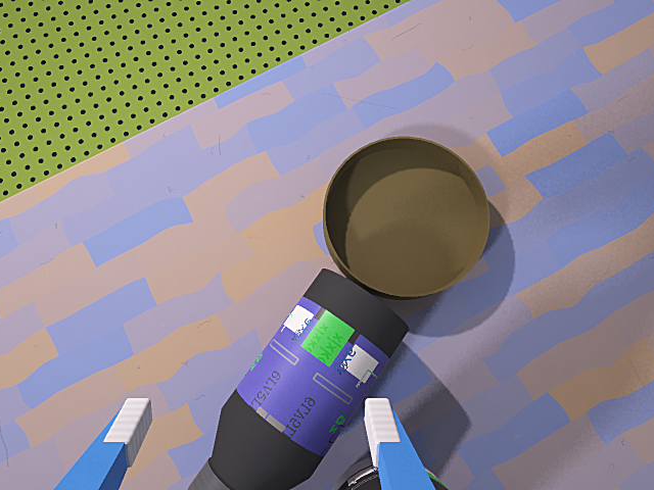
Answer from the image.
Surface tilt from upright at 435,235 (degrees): 90 degrees
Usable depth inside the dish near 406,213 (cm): 1.2 cm
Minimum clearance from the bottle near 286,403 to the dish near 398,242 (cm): 0.6 cm
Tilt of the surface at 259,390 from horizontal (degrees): 37 degrees
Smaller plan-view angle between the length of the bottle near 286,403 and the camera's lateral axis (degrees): 55 degrees
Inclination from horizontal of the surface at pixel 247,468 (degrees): 25 degrees
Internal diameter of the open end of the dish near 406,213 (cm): 7.5 cm
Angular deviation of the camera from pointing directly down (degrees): 12 degrees
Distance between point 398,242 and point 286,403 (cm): 9.6 cm
